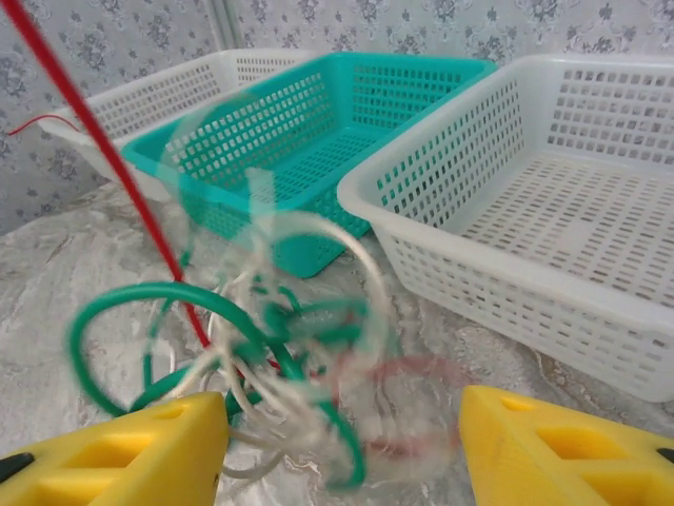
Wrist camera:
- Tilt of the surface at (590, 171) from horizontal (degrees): 1
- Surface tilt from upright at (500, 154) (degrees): 14
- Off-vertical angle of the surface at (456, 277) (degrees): 15
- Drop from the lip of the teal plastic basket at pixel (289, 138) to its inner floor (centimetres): 10.1
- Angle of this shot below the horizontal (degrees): 39
